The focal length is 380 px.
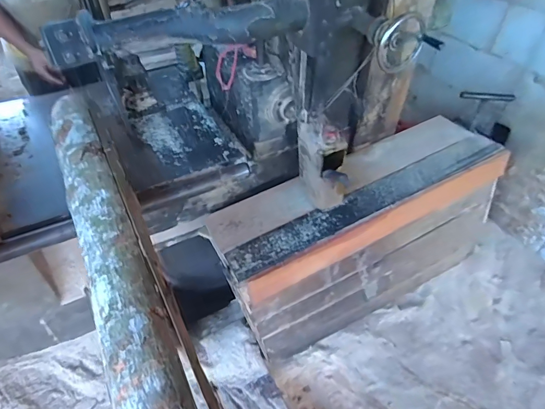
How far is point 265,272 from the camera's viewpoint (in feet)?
3.761

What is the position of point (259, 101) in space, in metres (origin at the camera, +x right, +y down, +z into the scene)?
(-0.040, -0.319, 1.178)

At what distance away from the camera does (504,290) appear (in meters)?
1.769

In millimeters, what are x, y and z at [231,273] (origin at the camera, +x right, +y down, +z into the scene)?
(-127, 213, 1164)

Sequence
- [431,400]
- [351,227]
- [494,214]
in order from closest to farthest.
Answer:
1. [351,227]
2. [431,400]
3. [494,214]

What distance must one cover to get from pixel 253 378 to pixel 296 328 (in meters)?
0.257

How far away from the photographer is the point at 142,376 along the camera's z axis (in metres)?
0.562

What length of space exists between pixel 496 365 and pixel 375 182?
95.9 cm

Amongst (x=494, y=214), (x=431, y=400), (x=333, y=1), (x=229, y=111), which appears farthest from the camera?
(x=494, y=214)

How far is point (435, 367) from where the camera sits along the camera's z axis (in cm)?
159.4

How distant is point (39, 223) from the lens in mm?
948

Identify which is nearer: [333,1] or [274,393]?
[333,1]

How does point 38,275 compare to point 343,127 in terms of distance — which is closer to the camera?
point 38,275

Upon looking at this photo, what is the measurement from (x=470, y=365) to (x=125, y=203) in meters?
1.537

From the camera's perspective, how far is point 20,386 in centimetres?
123.2

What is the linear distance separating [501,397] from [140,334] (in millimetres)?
1531

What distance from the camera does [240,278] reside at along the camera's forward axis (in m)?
1.149

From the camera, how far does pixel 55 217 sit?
96.4cm

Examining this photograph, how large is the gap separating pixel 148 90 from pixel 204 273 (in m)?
0.843

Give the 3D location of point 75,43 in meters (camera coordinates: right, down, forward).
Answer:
(-0.471, -0.387, 0.908)

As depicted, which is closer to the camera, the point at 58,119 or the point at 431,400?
the point at 58,119

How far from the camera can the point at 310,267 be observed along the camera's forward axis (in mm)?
1266

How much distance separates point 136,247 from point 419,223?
1.090 meters
